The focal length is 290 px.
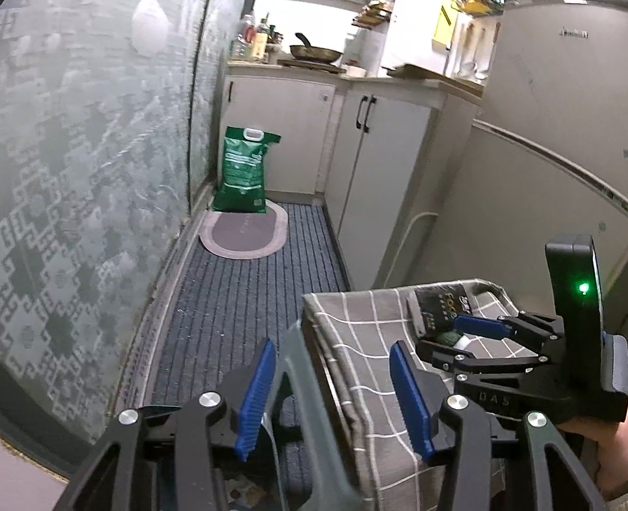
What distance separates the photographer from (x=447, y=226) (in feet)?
1.835

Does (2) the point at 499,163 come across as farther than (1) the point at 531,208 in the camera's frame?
Yes

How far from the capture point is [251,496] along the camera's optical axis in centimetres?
40.2

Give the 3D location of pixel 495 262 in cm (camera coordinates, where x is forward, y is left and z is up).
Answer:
(40.5, -30.1, -0.7)

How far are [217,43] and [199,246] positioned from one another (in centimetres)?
93.7

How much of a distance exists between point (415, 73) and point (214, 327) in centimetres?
86.1

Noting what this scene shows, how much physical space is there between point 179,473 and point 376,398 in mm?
190

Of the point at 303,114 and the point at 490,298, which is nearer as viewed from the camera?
the point at 490,298

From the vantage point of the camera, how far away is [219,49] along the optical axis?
103.8 centimetres

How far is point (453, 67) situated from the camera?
3.490 ft

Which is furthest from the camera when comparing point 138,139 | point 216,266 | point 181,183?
point 216,266

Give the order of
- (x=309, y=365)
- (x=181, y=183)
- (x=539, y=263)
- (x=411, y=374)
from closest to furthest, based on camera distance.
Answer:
1. (x=411, y=374)
2. (x=309, y=365)
3. (x=539, y=263)
4. (x=181, y=183)

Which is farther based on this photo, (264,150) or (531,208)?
(264,150)

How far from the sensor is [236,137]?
126.0 centimetres

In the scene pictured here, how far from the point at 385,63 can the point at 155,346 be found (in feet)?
4.929

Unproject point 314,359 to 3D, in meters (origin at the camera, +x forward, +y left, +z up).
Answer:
(0.254, 0.000, -0.097)

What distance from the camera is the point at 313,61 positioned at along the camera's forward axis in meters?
1.315

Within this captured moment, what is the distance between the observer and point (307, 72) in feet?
3.811

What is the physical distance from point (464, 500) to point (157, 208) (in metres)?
0.817

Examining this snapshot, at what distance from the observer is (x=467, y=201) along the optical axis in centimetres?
49.2

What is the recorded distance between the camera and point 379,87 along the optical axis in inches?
32.39

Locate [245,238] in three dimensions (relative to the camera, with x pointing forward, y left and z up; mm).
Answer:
(1203, 297, 74)

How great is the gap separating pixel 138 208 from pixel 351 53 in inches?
63.56
